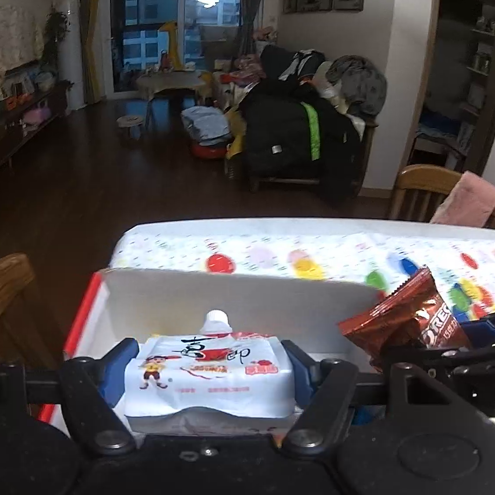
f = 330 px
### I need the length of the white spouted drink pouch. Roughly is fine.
Approx. 0.07 metres.

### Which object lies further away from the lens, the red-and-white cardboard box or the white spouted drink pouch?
The red-and-white cardboard box.

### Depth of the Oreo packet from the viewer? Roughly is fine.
Approx. 0.15 metres.

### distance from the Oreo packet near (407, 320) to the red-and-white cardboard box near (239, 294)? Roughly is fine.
Approx. 0.17 metres.

